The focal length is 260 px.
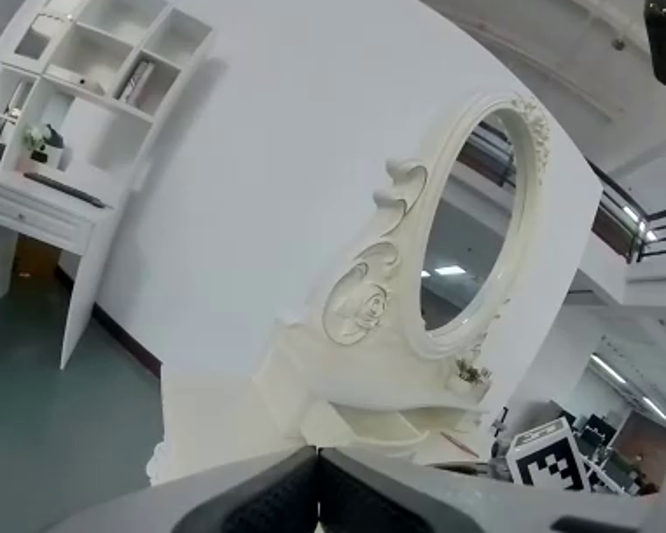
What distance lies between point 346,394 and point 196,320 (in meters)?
1.260

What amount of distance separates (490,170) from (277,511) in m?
3.729

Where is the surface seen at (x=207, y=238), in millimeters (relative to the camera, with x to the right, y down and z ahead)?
(-653, -164, 1308)

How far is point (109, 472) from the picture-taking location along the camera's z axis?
1.928 ft

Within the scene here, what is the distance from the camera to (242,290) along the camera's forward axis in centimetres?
127.0

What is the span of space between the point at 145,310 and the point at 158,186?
736 millimetres

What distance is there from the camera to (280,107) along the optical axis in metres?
1.324

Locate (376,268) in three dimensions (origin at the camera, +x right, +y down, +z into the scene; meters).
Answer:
(0.069, 0.002, 0.421)

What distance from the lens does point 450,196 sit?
3031 millimetres

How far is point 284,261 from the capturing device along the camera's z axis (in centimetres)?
126.2

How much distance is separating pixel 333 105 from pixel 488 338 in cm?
126.8

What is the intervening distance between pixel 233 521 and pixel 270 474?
2.3 centimetres

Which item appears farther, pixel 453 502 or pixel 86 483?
pixel 86 483

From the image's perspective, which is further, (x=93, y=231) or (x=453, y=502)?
(x=93, y=231)

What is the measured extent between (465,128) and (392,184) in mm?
180

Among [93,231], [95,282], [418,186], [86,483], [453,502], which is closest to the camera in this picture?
[453,502]

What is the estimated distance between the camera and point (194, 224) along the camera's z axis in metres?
1.322

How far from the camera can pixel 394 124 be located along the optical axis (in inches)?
49.65

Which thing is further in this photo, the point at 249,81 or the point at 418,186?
the point at 249,81

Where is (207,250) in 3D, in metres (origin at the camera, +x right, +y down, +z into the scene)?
(-0.653, -0.099, 1.303)

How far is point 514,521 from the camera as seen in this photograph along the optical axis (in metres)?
0.036

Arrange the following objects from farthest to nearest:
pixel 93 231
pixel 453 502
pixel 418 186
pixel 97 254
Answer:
pixel 97 254, pixel 93 231, pixel 418 186, pixel 453 502

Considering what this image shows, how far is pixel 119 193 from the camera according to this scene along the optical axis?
117.8 centimetres
